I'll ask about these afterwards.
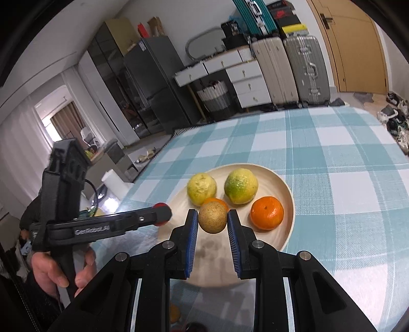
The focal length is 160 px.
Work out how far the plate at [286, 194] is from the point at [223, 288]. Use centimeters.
About 14 centimeters
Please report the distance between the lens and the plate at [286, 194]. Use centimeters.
About 19 centimeters
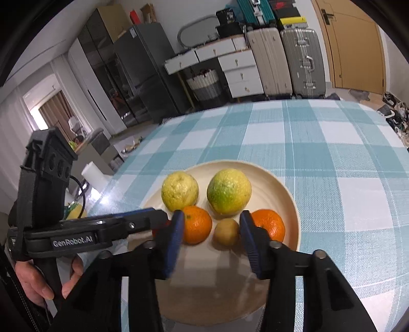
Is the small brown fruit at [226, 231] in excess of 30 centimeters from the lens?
No
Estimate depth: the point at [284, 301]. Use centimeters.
About 4 centimeters
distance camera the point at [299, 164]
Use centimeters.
About 20 centimeters
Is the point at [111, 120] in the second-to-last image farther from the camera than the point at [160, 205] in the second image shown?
Yes
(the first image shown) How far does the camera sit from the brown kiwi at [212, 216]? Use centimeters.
About 12 centimeters
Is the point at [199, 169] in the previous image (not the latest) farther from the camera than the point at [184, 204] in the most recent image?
Yes
